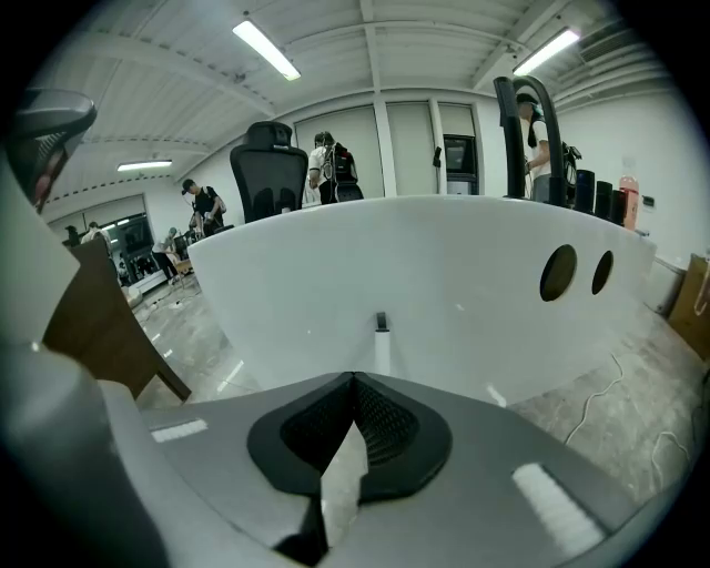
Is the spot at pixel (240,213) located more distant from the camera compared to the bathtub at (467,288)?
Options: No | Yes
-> Yes
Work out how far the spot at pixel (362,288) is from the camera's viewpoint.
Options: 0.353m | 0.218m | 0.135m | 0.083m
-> 0.218m
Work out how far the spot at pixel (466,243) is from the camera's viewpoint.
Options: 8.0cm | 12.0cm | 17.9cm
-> 17.9cm
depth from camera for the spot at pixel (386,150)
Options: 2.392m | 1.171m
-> 2.392m
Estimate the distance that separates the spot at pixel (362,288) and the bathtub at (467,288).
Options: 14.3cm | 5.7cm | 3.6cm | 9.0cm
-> 14.3cm
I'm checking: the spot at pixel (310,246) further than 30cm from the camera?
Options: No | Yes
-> No
